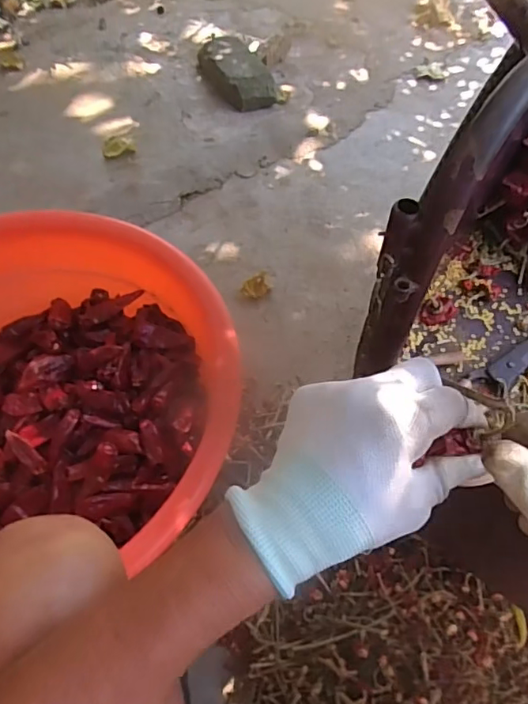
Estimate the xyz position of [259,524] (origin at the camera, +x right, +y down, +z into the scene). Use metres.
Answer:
(-0.002, 0.083, 0.257)

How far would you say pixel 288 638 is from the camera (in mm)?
665

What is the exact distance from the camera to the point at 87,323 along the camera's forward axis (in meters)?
0.804

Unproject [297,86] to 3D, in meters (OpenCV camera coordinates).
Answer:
(0.083, -0.656, 1.320)

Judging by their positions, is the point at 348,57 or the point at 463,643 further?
the point at 348,57

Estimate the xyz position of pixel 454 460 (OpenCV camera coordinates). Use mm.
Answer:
(101, 57, 282)

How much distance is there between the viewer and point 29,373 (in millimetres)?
768

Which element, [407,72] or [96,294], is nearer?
[96,294]

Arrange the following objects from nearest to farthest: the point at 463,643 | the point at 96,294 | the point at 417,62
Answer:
the point at 463,643 → the point at 96,294 → the point at 417,62

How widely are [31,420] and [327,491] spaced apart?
60.6cm

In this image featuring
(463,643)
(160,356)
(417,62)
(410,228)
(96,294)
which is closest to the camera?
(410,228)

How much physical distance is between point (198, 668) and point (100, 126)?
40.94 inches

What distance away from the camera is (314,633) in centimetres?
63.8

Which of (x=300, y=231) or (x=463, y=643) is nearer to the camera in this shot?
(x=463, y=643)

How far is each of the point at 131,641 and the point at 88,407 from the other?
1.681 ft

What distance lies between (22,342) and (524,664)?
0.812 m

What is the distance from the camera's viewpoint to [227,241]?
1.059 m

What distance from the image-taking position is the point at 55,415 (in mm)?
721

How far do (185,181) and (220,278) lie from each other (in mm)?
249

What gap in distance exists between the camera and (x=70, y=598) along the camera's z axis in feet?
0.980

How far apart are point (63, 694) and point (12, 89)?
52.96 inches

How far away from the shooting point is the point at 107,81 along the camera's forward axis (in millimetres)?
1240

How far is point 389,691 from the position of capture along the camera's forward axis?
579 mm
